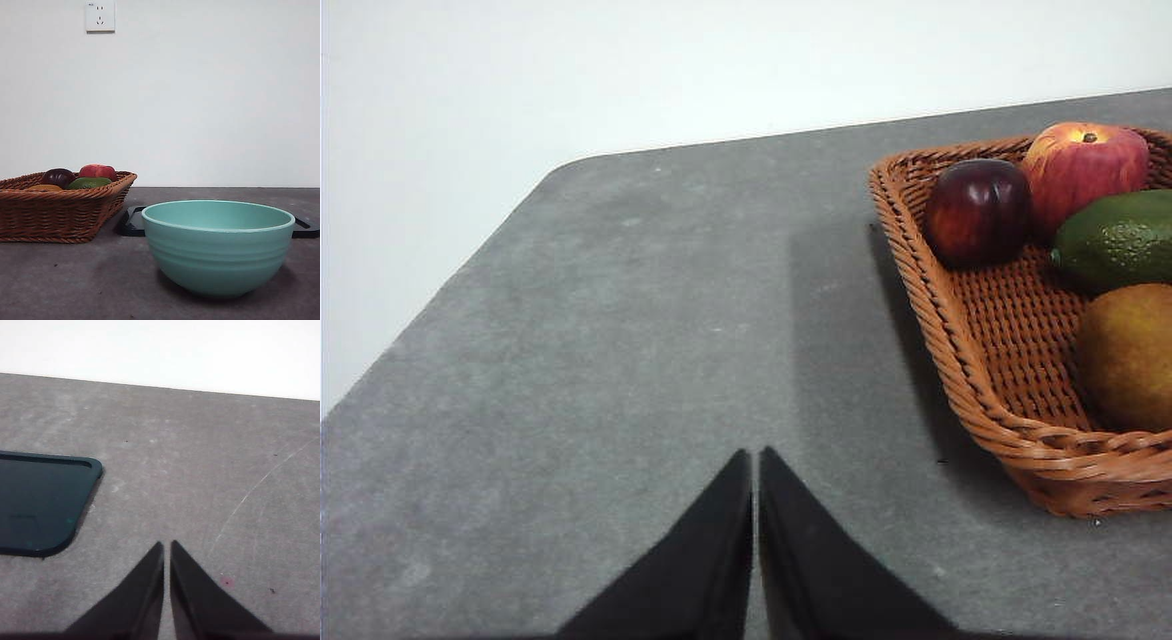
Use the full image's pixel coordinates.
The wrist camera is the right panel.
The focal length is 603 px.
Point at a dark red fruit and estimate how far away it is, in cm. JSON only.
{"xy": [976, 211], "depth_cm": 34.8}
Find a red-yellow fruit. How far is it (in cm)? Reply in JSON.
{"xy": [1087, 160], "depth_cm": 34.3}
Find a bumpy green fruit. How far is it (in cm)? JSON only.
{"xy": [1118, 239], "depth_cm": 30.9}
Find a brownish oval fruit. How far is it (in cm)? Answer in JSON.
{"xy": [1127, 355], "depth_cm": 23.7}
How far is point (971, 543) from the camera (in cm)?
23.2
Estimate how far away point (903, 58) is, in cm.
66.1
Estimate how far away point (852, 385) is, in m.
0.316
